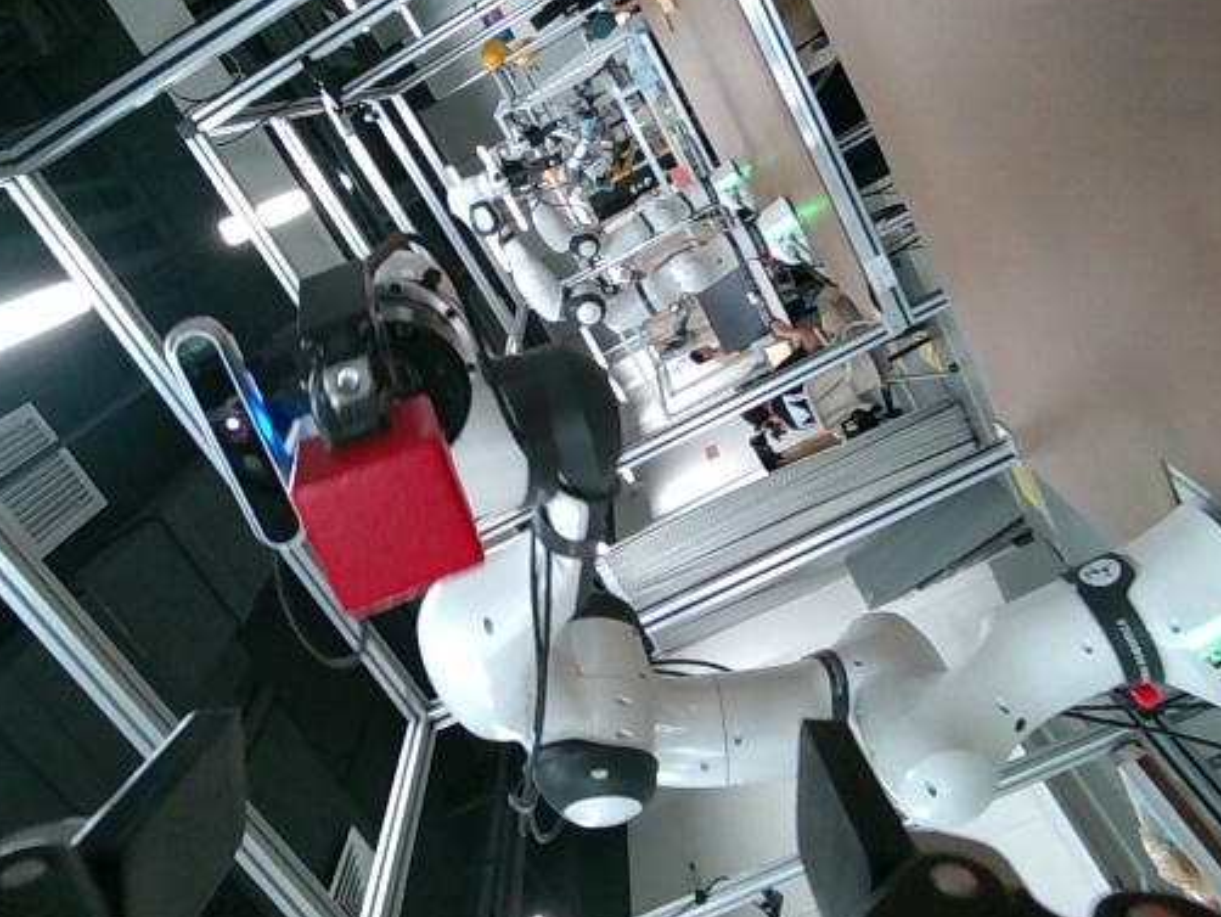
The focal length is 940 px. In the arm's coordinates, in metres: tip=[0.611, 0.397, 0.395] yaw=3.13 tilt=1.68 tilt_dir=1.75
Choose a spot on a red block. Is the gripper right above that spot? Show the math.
Red block: at (387, 512)
Where the gripper would land: right of the picture
Gap right in the picture ≈ 0.026 m, after correcting for the viewing angle (in raw pixels, the point is left of the landing spot)
Gap up in the picture ≈ -0.227 m
Picture right, in the arm's axes = (cos(yaw), sin(yaw)) = (cos(3.13), sin(3.13)) = (-1.000, 0.012)
Picture up, in the arm's axes = (-sin(yaw), cos(yaw)) = (-0.012, -1.000)
Move = gap right × picture right + gap up × picture up = 0.026 × (-1.000, 0.012) + (-0.227) × (-0.012, -1.000) = (-0.023, 0.227) m
Target = tip + move = (0.611, 0.397) + (-0.023, 0.227) = (0.588, 0.624) m
Length of the move = √((-0.023)² + 0.227²) = 0.228 m
Lined up (within 0.02 m)? 0.228 ≥ 0.02, so no
